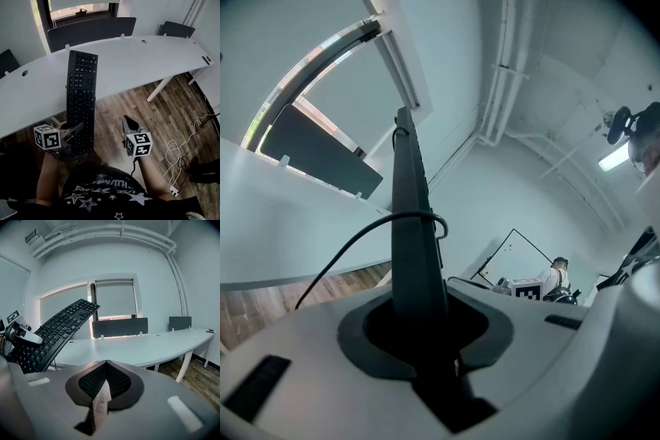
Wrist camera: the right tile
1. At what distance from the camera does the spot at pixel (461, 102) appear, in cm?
Approx. 116.8 centimetres
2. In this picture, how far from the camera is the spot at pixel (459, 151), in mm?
Approx. 2021 millimetres
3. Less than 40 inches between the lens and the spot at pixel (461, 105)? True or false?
False
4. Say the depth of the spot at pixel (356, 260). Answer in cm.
Approx. 33.0 centimetres
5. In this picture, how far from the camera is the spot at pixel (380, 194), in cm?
Approx. 115.3 centimetres
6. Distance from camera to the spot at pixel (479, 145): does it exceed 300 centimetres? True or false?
False
